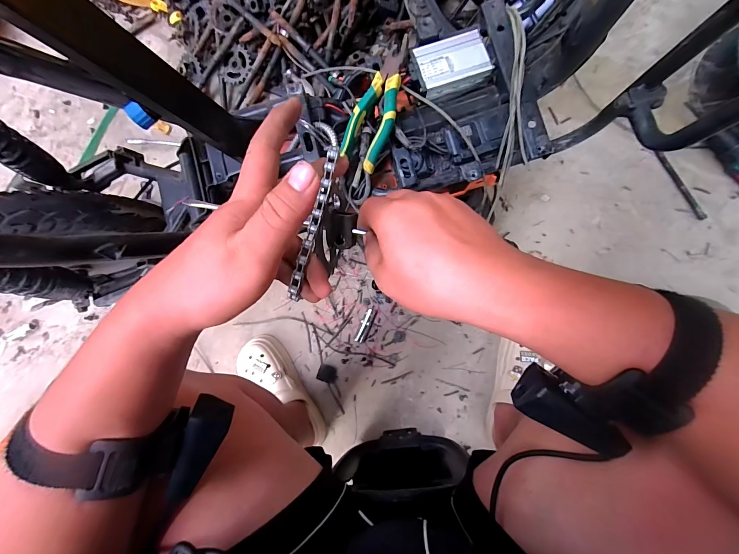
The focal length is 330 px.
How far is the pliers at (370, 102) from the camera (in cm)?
44.9
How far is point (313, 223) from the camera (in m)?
0.253
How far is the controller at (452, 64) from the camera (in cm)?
46.6
